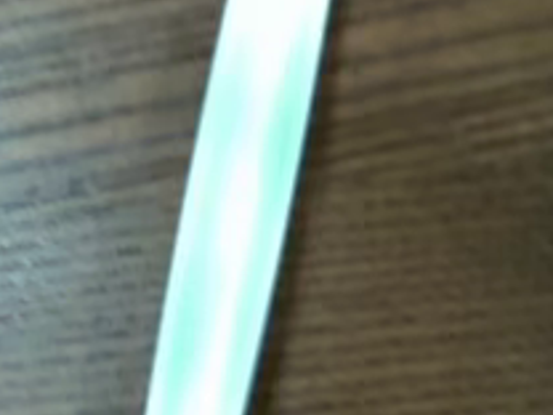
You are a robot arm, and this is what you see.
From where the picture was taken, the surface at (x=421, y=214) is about 3.9 in away.
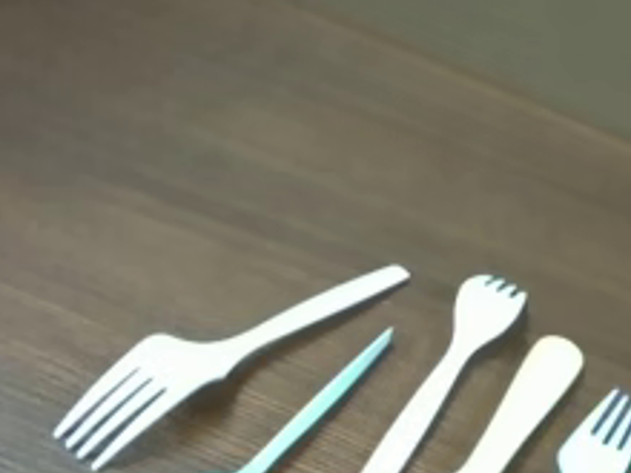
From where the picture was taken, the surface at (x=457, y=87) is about 24.0 in away.
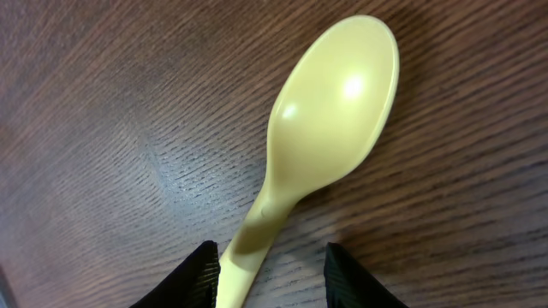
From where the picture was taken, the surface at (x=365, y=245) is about 3.7 in away.
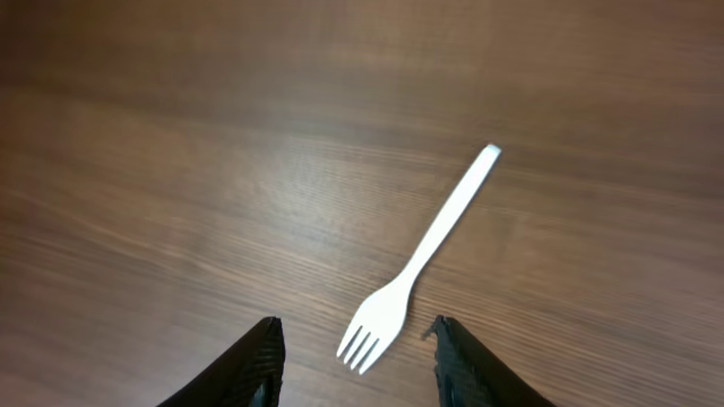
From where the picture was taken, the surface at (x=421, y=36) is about 10.4 in away.
